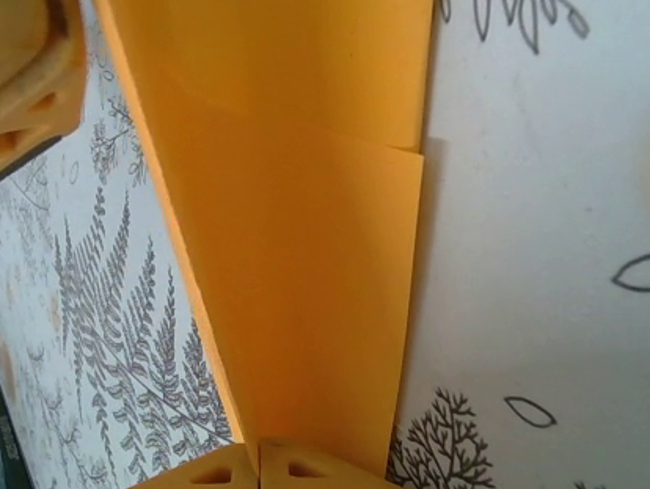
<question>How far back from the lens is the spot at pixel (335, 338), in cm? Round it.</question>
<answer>8cm.</answer>
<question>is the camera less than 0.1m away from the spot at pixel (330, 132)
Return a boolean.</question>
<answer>True</answer>
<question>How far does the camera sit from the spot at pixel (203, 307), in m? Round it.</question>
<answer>0.08m.</answer>
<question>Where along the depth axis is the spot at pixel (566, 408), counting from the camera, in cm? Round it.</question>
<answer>6cm.</answer>
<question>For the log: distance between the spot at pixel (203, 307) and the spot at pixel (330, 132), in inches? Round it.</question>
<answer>1in.</answer>
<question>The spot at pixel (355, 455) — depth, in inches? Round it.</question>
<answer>3in.</answer>
